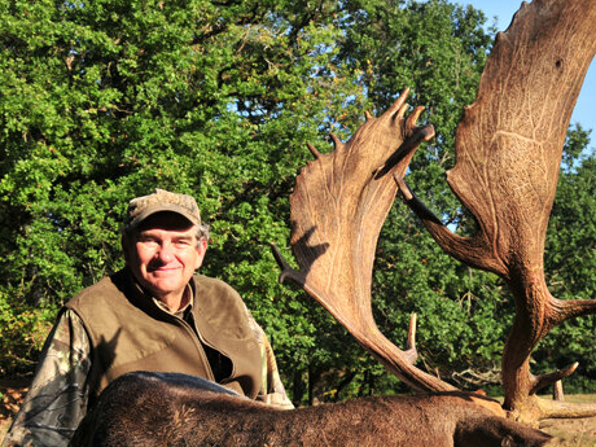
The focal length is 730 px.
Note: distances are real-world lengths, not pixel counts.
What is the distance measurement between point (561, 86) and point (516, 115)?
20 cm

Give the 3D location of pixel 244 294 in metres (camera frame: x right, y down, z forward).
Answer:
(-1.27, 1.68, 17.06)

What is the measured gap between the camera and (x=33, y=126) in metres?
15.8

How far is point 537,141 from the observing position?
2768mm

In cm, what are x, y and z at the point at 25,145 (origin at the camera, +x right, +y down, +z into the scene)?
(-583, -166, 1547)

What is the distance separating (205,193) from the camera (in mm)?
15556

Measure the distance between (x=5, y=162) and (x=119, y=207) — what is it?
9.37 feet

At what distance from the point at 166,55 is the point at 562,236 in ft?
44.6

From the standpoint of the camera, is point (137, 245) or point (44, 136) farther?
point (44, 136)

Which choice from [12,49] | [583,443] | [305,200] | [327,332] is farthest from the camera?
[327,332]

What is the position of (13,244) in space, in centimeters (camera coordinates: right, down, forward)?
(-718, 52, 1811)

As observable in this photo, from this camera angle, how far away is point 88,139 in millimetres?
17123

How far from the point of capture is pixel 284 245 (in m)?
17.0

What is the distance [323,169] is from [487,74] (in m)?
1.00

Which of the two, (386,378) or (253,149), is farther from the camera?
(386,378)

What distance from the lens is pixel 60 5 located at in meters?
17.9

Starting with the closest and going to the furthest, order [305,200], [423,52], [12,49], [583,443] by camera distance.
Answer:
1. [305,200]
2. [583,443]
3. [12,49]
4. [423,52]

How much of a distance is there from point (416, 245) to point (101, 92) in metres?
9.60

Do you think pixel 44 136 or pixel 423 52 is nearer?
pixel 44 136

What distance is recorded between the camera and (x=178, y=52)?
1718 centimetres

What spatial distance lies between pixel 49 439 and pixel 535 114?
2.55 meters

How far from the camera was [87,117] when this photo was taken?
53.9 feet

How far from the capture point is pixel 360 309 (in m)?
3.19
